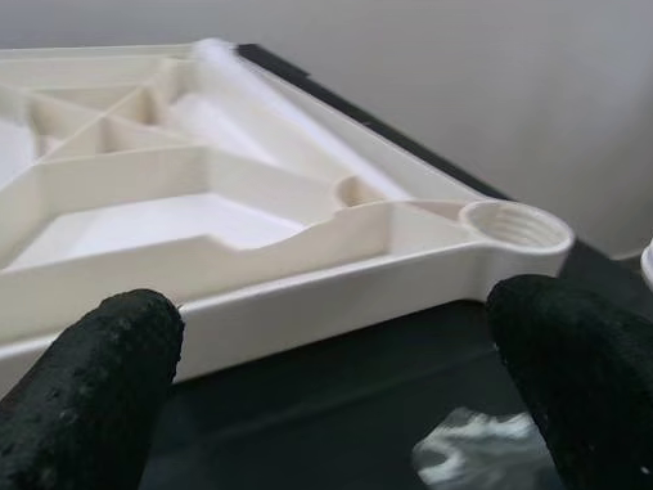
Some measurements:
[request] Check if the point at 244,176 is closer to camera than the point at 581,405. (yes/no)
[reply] no
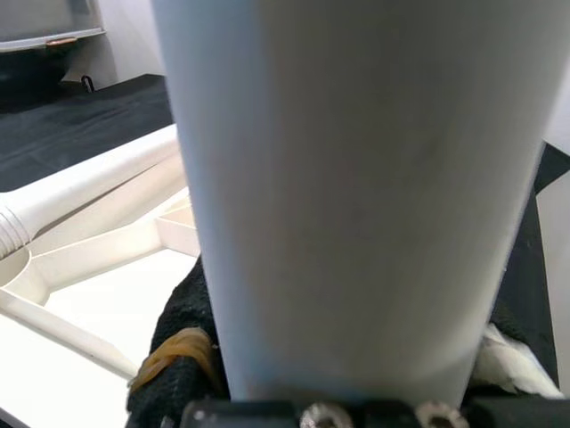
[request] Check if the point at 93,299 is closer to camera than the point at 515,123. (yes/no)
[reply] no
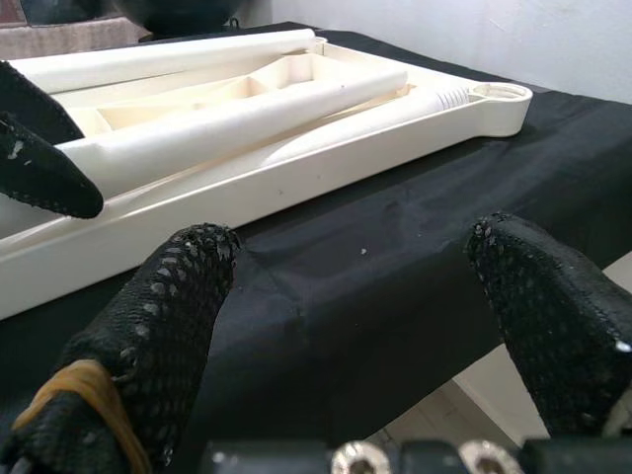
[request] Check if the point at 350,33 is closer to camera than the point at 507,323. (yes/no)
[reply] no
